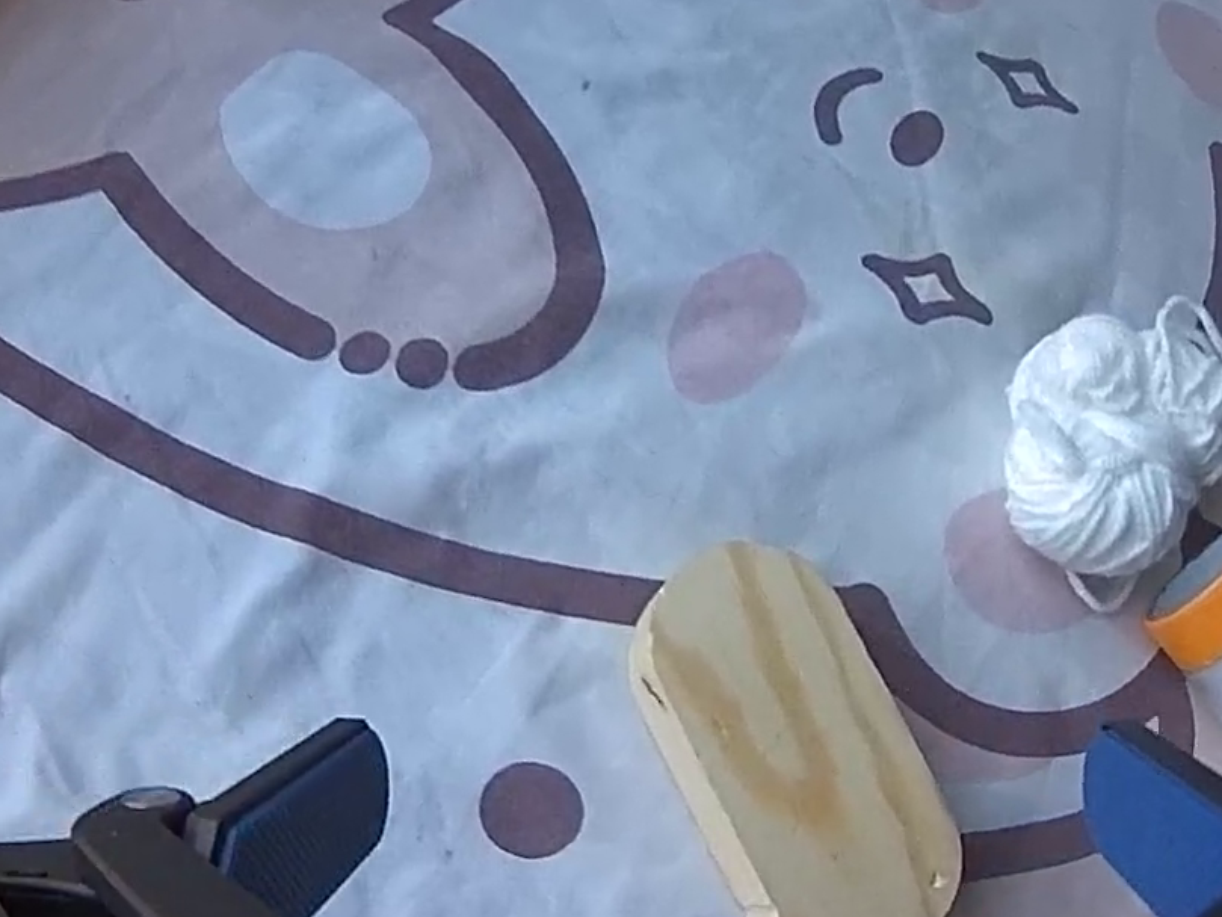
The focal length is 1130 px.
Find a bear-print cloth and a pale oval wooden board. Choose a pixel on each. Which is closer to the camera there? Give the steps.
Bear-print cloth: at (568, 135), depth ≈ 28.8 cm
Pale oval wooden board: at (802, 777), depth ≈ 21.9 cm
Depths: 21.9 < 28.8
Closer to the camera: pale oval wooden board
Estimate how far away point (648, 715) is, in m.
0.231
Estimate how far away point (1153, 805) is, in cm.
12.1
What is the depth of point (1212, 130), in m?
0.367
